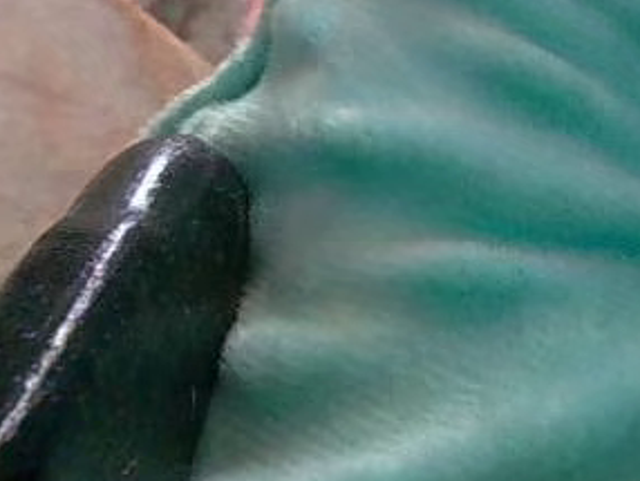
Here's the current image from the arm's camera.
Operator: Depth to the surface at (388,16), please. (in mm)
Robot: 91 mm.
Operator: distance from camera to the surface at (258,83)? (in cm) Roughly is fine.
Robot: 10 cm.
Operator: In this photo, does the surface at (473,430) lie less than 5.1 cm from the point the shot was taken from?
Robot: No.
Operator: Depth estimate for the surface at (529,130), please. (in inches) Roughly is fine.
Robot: 3 in.
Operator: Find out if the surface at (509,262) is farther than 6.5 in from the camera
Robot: No.
